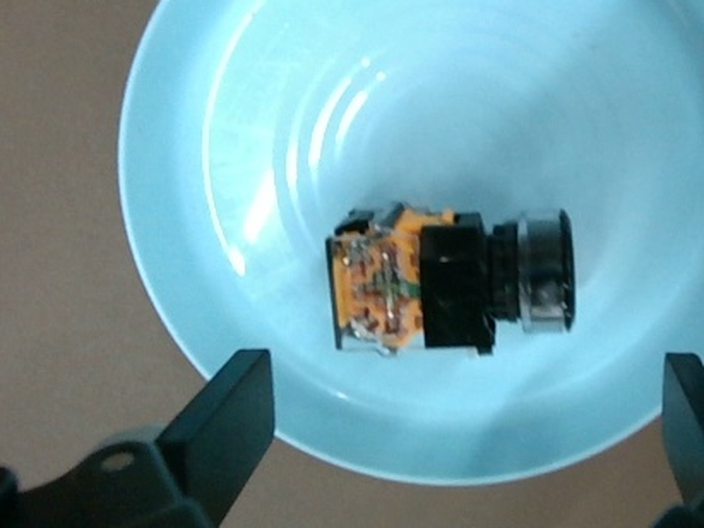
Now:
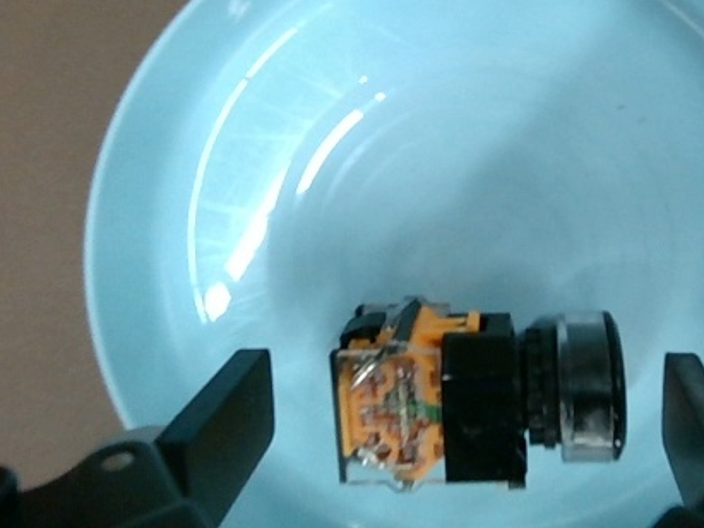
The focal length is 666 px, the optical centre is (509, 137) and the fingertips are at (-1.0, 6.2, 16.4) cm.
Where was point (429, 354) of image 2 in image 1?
[408, 238]
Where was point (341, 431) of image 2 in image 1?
[336, 304]
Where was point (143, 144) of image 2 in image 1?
[162, 73]
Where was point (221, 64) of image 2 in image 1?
out of view
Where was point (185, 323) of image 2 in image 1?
[203, 228]
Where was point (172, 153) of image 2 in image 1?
[189, 78]
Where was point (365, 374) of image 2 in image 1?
[356, 257]
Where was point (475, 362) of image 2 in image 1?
[448, 248]
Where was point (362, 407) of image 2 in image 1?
[353, 284]
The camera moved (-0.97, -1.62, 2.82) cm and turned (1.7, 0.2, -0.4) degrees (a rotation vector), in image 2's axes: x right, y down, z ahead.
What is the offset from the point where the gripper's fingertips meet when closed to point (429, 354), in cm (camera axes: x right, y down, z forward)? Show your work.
Same point in image 1: (408, 238)
Lens distortion: small
With the camera's turn undone = (408, 238) rotated by (-1.7, -0.2, 0.4) degrees = (404, 258)
Shift in y = 258 − 354 = -96 px
Pixels from centre = 258 − 137 = 121 px
Depth = (focal length × move down − pixels from centre × move ahead) ÷ shift = (666 × (-1.62) − 121 × 2.82) ÷ (-96) = (-1078.92 − 341.22) ÷ (-96) = -1420.14 ÷ (-96) = 14.8 cm
Right of the camera = (x − centre x) × depth ÷ focal length = (429 − 509) × 14.8 ÷ 666 = -1.8 cm
Down from the camera = (y − centre y) × depth ÷ focal length = (354 − 137) × 14.8 ÷ 666 = 4.8 cm
From the fingertips = (right, down, depth) − fingertips = (-1.8, 4.8, 14.8) − (-1.0, 6.2, 16.4) = (-0.8, -1.4, -1.6) cm
Between the fingers? maybe
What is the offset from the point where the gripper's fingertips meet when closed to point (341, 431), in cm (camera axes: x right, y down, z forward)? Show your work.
Same point in image 1: (336, 304)
Lens distortion: small
With the camera's turn undone = (336, 304) rotated by (-1.7, -0.2, 0.4) degrees = (331, 324)
Shift in y = 324 − 431 = -107 px
Pixels from centre = 324 − 137 = 187 px
Depth = (focal length × move down − pixels from centre × move ahead) ÷ shift = (666 × (-1.62) − 187 × 2.82) ÷ (-107) = (-1078.92 − 527.34) ÷ (-107) = -1606.26 ÷ (-107) = 15.0 cm
Right of the camera = (x − centre x) × depth ÷ focal length = (341 − 509) × 15.0 ÷ 666 = -3.8 cm
Down from the camera = (y − centre y) × depth ÷ focal length = (431 − 137) × 15.0 ÷ 666 = 6.6 cm
From the fingertips = (right, down, depth) − fingertips = (-3.8, 6.6, 15.0) − (-1.0, 6.2, 16.4) = (-2.8, 0.4, -1.4) cm
Between the fingers? maybe
